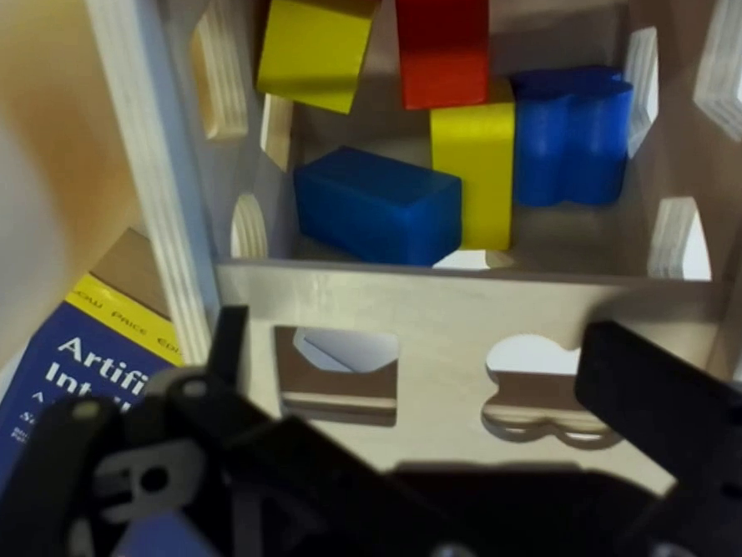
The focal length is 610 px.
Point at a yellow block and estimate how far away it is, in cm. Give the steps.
Location: (471, 129)
Endpoints: (472, 106), (472, 249)
Apparent span = 249 - 106 = 143 px
Actual span ≈ 5.1 cm
Depth = focal length · actual span / apparent span = 610 · 5.1 / 143 = 21.8 cm
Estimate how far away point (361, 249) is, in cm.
21.1
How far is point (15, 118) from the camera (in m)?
0.149
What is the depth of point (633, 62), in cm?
21.2
